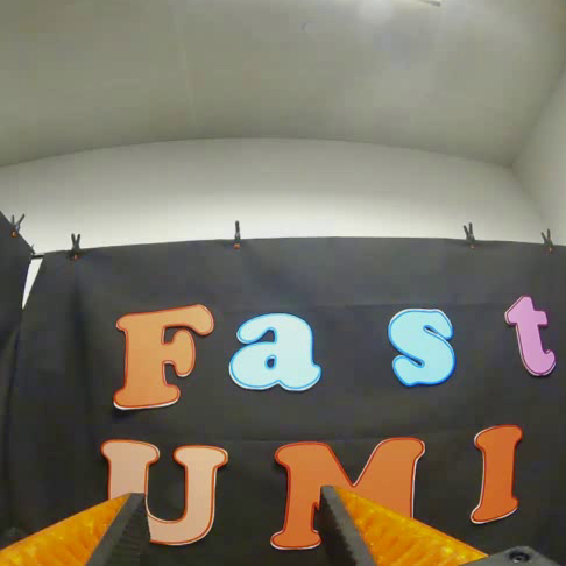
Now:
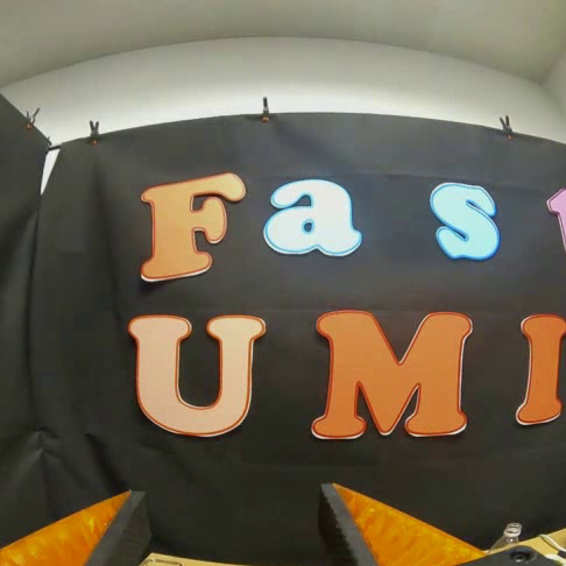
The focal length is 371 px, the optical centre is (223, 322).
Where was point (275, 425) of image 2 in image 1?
[237, 538]
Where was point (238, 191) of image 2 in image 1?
[206, 325]
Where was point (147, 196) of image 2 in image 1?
[121, 323]
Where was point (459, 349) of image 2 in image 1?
[411, 469]
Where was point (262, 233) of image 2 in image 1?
[227, 368]
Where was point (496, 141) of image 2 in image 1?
[458, 253]
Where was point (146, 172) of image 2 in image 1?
[121, 298]
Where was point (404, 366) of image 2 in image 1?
[358, 487]
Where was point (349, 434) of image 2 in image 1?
[306, 545]
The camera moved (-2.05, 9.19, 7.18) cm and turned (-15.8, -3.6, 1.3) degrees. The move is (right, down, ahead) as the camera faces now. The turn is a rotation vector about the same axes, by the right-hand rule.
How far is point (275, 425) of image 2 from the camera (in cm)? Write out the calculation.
Same point in image 1: (237, 538)
Lens distortion: too large to triangulate
Estimated depth ≈ 69.3 cm
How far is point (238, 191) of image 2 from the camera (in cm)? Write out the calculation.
Same point in image 1: (206, 325)
Lens distortion: too large to triangulate
Estimated depth ≈ 76.1 cm
